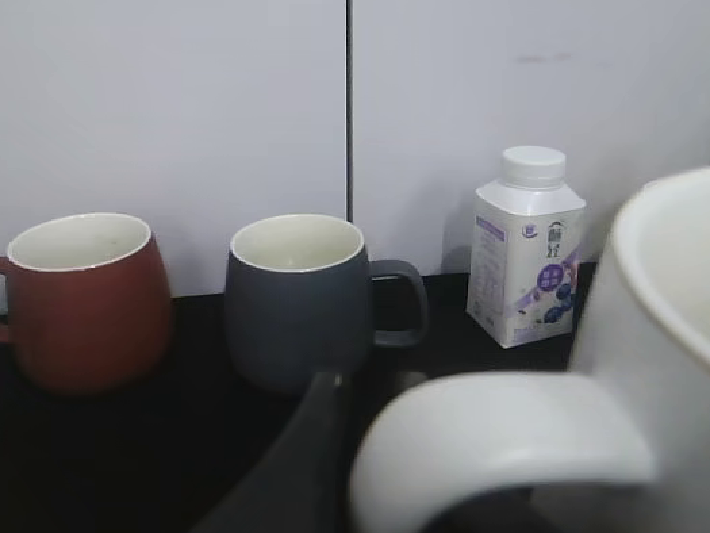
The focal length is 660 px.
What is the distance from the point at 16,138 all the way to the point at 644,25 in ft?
1.446

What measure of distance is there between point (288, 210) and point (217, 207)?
51 mm

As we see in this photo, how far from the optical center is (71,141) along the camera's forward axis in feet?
1.431

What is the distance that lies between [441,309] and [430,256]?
57mm

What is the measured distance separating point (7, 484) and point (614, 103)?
1.524 ft

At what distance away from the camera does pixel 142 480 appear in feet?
1.083

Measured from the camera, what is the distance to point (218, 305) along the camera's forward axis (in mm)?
485

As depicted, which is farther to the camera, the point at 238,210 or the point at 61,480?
the point at 238,210

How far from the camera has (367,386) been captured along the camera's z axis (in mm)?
400

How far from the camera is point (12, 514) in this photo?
0.312 m

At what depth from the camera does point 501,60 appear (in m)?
0.470

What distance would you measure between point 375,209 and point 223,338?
148 millimetres

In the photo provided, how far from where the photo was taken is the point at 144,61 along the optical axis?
424 millimetres

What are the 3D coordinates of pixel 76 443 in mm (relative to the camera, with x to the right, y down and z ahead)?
(-145, 92, 354)

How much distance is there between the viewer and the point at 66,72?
41.8cm

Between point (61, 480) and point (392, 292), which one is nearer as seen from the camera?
point (61, 480)

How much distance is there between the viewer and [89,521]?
30.8 cm

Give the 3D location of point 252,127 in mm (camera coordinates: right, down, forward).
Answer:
(-71, -96, 457)

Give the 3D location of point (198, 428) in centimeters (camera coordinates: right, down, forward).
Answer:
(-8.5, 8.7, 36.4)

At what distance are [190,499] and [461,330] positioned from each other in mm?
214

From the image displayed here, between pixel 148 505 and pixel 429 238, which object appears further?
pixel 429 238
